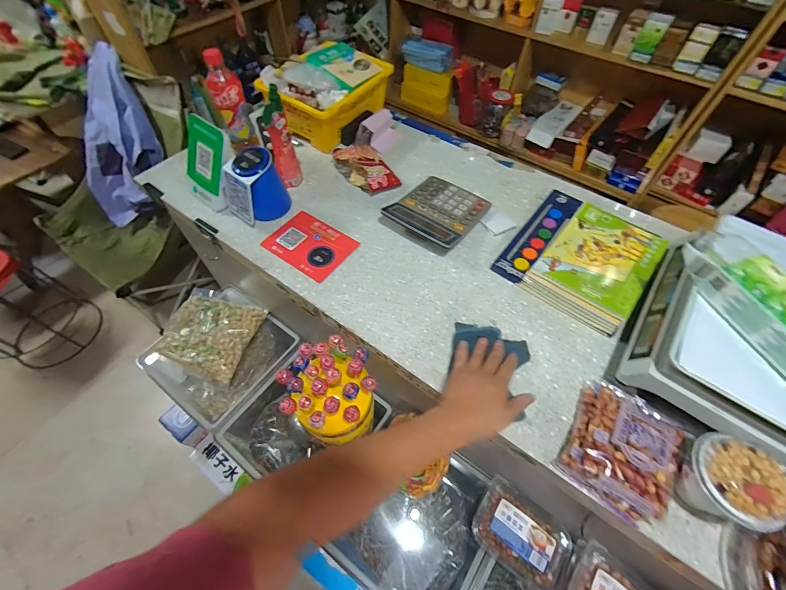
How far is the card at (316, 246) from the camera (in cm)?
66.5
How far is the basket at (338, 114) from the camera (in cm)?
84.1
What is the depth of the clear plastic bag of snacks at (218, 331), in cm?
87.1
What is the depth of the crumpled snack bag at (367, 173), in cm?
76.4
